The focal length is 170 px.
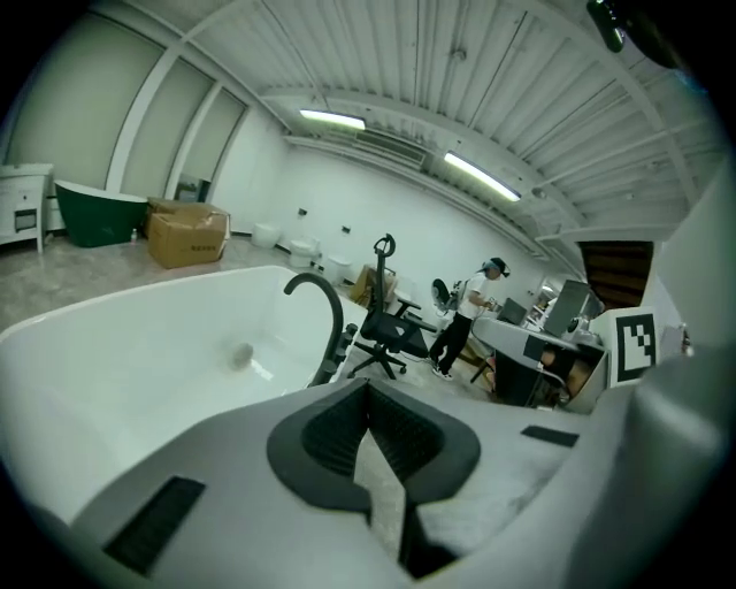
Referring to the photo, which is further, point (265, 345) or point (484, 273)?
point (484, 273)

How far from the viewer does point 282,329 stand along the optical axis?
1.107 meters

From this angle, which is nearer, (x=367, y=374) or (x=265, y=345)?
(x=265, y=345)

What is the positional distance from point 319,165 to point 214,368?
4110 mm

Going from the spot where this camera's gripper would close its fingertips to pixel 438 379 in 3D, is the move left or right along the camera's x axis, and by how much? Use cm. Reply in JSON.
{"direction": "right", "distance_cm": 82.0}

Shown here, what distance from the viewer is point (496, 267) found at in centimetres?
166.9

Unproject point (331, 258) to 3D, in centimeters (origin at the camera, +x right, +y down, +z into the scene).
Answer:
(-61.1, -64.9, 301.9)

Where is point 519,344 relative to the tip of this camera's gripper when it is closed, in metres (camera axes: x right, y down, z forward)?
(0.128, -0.009, 0.012)

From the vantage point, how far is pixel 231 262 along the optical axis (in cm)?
209.1

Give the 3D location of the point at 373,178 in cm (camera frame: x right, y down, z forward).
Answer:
(14.2, -235.9, 315.2)

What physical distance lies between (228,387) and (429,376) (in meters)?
1.820

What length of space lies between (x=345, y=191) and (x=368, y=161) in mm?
763

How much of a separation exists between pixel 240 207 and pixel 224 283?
346.7cm

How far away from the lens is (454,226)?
309.5 centimetres

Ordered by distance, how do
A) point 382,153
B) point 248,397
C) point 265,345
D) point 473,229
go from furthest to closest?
point 473,229 > point 382,153 > point 265,345 > point 248,397

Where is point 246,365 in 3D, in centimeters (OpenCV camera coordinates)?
(-65.0, 38.5, 80.0)

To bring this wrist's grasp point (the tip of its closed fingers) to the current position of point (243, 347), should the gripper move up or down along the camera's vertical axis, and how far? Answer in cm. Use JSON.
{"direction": "down", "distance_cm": 23.7}

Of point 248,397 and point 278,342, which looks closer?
point 248,397

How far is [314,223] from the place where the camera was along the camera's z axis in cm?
350.6

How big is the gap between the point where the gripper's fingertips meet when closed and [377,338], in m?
1.173

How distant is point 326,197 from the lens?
335.8 cm

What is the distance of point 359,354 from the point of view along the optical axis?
5.334ft

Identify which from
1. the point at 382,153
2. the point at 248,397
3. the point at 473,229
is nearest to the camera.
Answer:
the point at 248,397

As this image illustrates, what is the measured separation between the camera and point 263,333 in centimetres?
108.3

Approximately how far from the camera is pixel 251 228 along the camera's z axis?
136.94 inches

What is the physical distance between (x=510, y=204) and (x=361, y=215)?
2.828 metres

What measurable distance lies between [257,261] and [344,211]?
1965 millimetres
